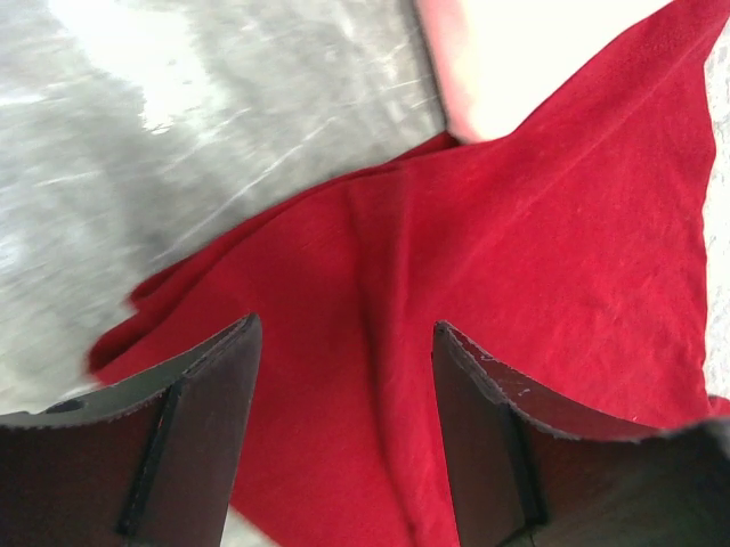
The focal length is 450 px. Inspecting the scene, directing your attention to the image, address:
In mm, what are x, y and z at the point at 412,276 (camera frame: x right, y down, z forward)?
(24, 0, 217)

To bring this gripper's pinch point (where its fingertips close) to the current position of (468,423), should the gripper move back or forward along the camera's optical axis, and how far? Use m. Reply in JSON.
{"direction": "back", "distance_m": 0.050}

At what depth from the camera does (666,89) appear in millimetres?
270

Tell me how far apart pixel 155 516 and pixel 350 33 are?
16.8 centimetres

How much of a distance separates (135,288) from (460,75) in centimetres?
14.8

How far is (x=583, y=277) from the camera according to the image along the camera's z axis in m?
0.291

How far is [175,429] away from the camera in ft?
0.274

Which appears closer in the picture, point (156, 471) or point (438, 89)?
point (156, 471)

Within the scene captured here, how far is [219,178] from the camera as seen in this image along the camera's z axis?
0.165 meters

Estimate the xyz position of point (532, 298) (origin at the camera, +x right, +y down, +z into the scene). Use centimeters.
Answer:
(10.3, 1.3, 27.1)

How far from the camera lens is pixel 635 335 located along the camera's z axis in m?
0.352

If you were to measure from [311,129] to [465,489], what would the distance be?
0.451ft

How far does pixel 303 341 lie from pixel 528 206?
5.67 inches

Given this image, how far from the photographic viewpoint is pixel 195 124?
0.155m

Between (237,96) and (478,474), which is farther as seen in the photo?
(237,96)

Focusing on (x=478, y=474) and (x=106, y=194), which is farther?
(x=106, y=194)

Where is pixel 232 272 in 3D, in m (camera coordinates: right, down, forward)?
(-0.051, -0.001, 0.172)

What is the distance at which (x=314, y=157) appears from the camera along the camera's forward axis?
180 mm

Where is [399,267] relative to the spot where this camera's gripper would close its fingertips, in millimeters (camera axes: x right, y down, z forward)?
(22, -22, 53)

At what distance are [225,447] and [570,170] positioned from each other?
0.233 metres

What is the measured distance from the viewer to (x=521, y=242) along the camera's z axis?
0.252m

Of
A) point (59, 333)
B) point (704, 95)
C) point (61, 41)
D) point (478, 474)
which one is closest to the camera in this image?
point (478, 474)

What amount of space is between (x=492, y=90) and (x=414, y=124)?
0.118ft

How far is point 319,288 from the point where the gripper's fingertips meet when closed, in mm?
48

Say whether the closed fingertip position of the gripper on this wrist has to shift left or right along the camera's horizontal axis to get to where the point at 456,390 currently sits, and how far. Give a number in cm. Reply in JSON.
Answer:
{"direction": "right", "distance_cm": 2.9}

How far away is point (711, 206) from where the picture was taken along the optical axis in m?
0.355

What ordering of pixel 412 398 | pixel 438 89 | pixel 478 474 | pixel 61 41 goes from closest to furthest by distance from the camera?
pixel 478 474, pixel 61 41, pixel 438 89, pixel 412 398
